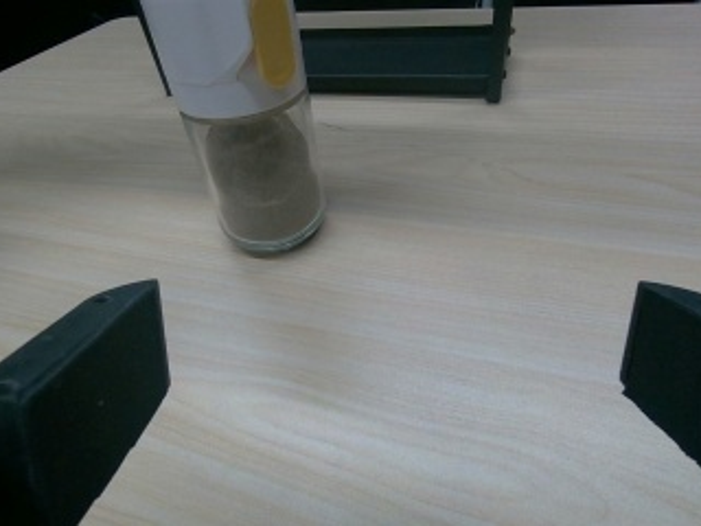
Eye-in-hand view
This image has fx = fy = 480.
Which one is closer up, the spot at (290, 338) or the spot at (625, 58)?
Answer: the spot at (290, 338)
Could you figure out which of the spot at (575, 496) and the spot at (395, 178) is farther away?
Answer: the spot at (395, 178)
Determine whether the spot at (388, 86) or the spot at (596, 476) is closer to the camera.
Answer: the spot at (596, 476)
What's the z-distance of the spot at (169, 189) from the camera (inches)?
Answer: 11.9 inches
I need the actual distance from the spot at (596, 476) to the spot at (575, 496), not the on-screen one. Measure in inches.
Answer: 0.4 inches
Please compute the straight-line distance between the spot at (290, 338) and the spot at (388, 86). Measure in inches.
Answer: 9.9 inches
